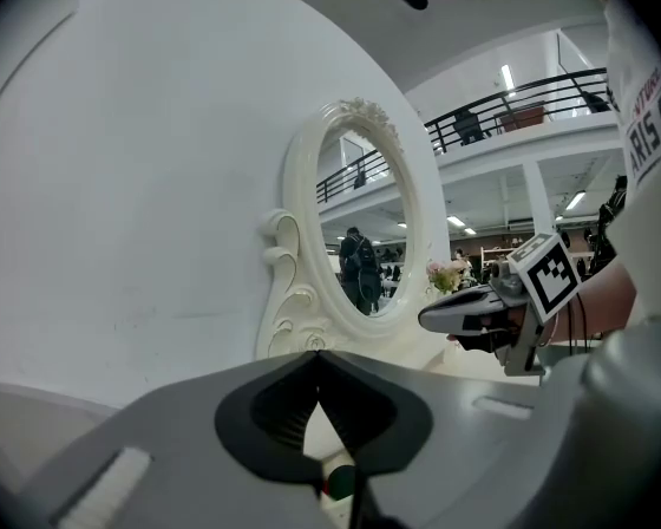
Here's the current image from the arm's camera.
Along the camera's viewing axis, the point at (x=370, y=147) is 532 mm out.
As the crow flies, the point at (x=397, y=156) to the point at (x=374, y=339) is 603 mm.
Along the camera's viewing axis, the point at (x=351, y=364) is 87 mm out.
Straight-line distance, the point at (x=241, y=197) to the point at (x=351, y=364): 307 mm.
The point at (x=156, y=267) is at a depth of 194 mm.
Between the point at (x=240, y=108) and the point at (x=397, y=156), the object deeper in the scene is the point at (x=397, y=156).
